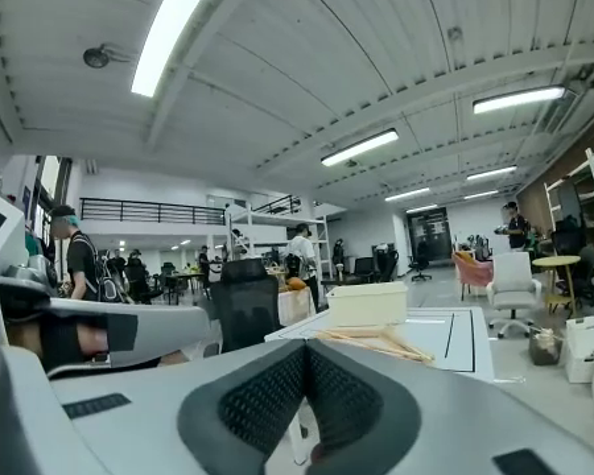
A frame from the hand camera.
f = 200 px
Which one is closer to the lens, point (335,176) or point (328,135), in this image? Answer in a sentence.
Checking point (335,176) against point (328,135), the one with less depth is point (328,135).
What distance is point (335,111) from the camera at? Answer in metres. Tell me briefly.
The distance between the lens and point (335,111) is 2.31 m.
What is the distance between the camera and point (289,285)? Answer in metres. Use a full sentence.
The distance from the camera to point (289,285) comes out to 2.17 m.
When you look at this photo, can you tell me which of the two, point (262,136) or point (378,102), is positioned farther away from the camera that took it? Answer in a sentence.
In terms of distance to the camera, between point (262,136) and point (378,102) the larger belongs to point (262,136).
how far away is point (346,133) from the camera in this shot
Answer in metres. Tell me briefly.
Along the camera's viewing axis, point (346,133) is 2.44 m out.
How far off is point (328,135) from point (378,102)? Answer in metres. Answer in a sentence.
A string stretched from point (378,102) to point (328,135) would measure 0.80 m.
